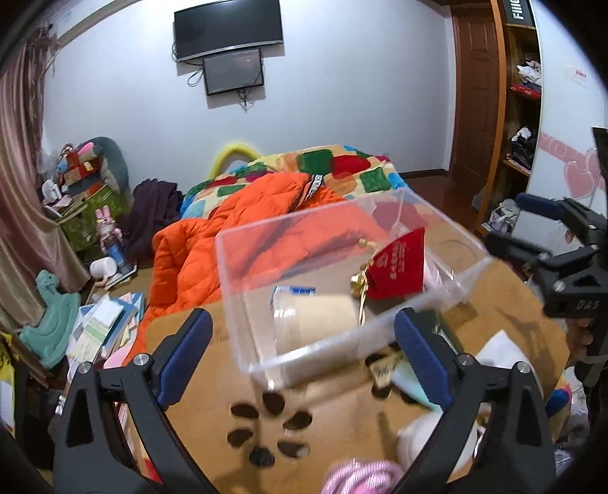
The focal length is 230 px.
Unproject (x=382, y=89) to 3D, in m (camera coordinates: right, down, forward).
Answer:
(0.653, -1.308, 1.559)

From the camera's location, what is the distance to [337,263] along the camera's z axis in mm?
302

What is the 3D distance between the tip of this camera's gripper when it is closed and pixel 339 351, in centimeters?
6.4

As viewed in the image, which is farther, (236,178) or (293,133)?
(293,133)

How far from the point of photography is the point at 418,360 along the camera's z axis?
0.259 ft

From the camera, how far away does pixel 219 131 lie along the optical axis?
1.455 m

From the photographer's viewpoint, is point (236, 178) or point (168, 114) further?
point (168, 114)

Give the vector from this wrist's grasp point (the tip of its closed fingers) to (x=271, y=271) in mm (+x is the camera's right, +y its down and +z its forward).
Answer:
(-42, -1, 164)

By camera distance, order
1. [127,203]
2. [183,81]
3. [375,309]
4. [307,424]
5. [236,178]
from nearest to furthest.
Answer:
[307,424], [375,309], [236,178], [183,81], [127,203]

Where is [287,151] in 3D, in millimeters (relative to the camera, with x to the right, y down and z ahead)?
(-133, -731, 1708)

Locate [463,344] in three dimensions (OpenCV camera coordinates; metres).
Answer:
(0.172, 0.107, 0.192)

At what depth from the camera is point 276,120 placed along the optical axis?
5.053ft

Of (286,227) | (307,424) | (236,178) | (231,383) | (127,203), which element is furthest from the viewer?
(127,203)

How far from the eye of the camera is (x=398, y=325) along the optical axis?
104 millimetres

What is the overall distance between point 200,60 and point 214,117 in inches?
17.99

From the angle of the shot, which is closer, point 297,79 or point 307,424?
point 307,424

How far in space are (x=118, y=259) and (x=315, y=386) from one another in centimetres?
100.7

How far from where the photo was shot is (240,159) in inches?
63.63

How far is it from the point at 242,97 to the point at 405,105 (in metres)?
1.407

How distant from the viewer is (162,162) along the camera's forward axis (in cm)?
141.6

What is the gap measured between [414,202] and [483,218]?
1.468 metres

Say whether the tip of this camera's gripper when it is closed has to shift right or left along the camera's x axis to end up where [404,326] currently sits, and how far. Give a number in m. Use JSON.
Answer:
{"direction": "right", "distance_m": 0.047}

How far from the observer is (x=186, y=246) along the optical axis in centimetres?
40.8

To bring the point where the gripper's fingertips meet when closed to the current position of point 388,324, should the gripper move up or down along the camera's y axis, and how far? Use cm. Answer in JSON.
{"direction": "down", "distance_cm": 2.6}

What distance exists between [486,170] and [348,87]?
1.459 metres

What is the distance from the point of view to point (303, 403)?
0.558 feet

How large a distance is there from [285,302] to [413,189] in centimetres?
216.9
